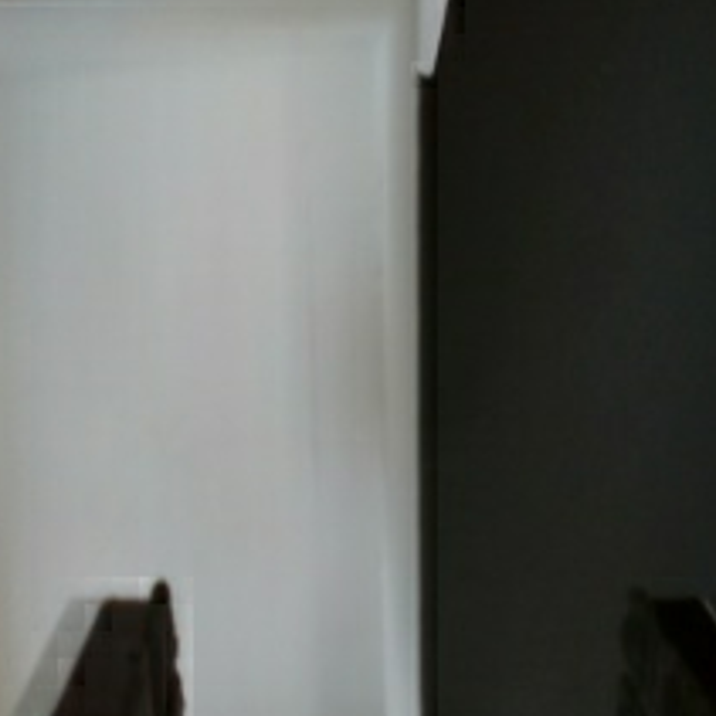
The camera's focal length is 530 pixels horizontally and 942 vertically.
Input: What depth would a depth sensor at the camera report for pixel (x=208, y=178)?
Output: About 197mm.
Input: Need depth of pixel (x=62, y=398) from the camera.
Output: About 206mm.
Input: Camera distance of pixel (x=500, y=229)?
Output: About 204mm.
